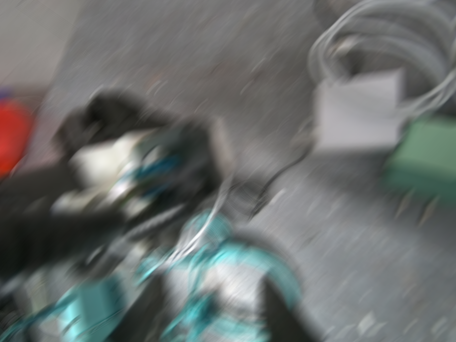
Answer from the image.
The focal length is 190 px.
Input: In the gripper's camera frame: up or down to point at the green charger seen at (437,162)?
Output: Up.
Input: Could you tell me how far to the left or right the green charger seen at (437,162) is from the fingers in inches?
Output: Right 5.6 inches.
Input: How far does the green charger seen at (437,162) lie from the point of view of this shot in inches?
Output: 4.7 inches.
